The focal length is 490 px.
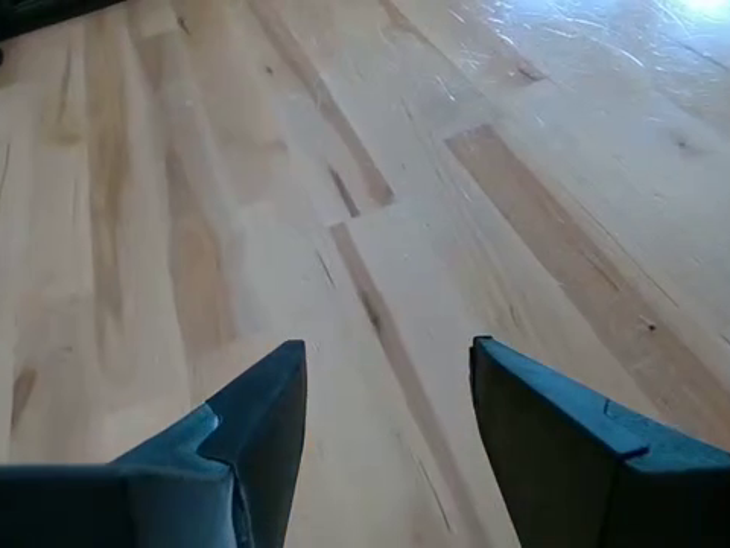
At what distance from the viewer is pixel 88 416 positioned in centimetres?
22.4

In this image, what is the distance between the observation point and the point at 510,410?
3.36 inches

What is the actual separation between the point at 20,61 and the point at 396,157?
15.45 inches

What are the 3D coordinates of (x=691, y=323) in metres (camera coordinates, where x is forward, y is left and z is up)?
(0.216, -0.140, -0.021)

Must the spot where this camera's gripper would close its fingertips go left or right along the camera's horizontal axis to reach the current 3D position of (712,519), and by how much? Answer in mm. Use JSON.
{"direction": "right", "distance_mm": 25}

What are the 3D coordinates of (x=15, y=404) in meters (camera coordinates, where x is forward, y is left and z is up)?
(0.232, 0.171, -0.064)

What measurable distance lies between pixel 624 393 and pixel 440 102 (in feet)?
0.686

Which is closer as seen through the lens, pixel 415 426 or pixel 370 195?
pixel 415 426

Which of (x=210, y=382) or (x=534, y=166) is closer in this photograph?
(x=210, y=382)

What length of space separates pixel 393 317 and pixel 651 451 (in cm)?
17.6

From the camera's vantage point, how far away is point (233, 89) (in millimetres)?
367

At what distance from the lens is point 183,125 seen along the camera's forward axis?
1.148 feet

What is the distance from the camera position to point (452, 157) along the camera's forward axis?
0.964 ft

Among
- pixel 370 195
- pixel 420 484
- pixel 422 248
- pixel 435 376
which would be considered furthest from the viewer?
pixel 370 195

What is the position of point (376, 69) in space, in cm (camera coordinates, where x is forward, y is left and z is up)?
(35.8, -0.8, 14.8)

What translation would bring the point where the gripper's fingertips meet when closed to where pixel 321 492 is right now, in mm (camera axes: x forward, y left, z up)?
(84, 23, -67)

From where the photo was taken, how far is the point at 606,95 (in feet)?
1.014

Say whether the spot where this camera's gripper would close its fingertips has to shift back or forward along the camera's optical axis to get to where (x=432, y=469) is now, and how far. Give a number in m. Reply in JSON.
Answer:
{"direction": "forward", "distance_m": 0.084}

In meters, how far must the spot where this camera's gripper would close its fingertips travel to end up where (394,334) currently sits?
0.121

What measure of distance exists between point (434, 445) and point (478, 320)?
6.1 centimetres

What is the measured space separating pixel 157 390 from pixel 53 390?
55 mm

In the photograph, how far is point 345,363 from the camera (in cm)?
22.4

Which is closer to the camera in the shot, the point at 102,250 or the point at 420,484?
the point at 420,484

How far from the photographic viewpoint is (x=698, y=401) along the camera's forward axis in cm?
19.7

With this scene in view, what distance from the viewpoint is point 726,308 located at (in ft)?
0.715

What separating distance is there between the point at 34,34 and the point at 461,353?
530 mm

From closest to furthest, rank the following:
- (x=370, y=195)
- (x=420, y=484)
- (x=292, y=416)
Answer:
(x=292, y=416) → (x=420, y=484) → (x=370, y=195)
